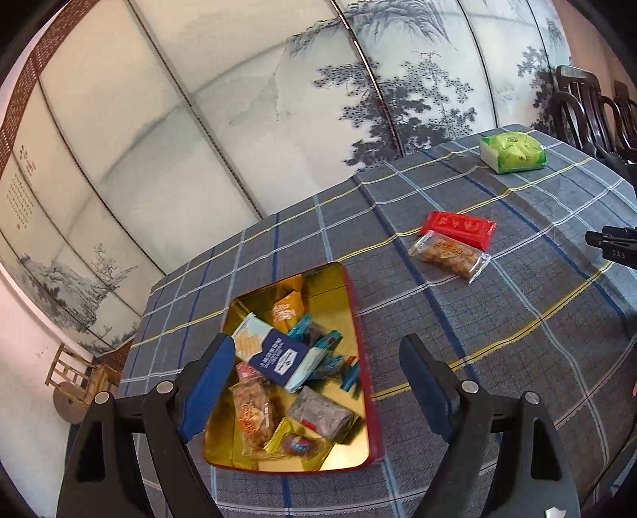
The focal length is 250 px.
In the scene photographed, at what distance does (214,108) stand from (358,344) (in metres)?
0.701

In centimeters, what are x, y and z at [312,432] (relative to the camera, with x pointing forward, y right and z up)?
(20.7, -0.4, -16.2)

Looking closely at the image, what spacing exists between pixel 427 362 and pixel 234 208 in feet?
2.554

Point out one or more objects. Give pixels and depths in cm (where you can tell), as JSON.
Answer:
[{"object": "glossy red wrapped bar", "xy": [458, 227], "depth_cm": 30.5}, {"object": "grey foil block", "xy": [321, 413], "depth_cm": 19.9}, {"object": "clear-wrapped golden nut bar", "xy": [448, 255]}, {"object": "orange pouch", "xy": [287, 307], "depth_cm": 30.8}, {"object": "navy-and-white flat packet", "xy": [275, 353], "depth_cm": 26.1}]

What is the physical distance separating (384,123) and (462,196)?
15.87 inches

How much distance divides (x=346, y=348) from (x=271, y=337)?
0.089 m

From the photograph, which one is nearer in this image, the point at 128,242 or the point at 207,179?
the point at 207,179

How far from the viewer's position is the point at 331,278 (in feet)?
1.074

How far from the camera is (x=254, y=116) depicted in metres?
0.576

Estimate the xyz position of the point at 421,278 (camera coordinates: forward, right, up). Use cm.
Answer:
(29.1, 13.3, -1.0)

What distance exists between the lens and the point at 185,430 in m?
0.056

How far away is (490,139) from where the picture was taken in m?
0.348

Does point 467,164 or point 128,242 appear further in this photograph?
point 128,242

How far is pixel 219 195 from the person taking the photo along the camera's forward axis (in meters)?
0.718

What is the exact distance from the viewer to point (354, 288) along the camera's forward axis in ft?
1.090

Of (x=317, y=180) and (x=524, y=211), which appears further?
(x=317, y=180)

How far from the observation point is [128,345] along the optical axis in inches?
48.67

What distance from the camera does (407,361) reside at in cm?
9.3
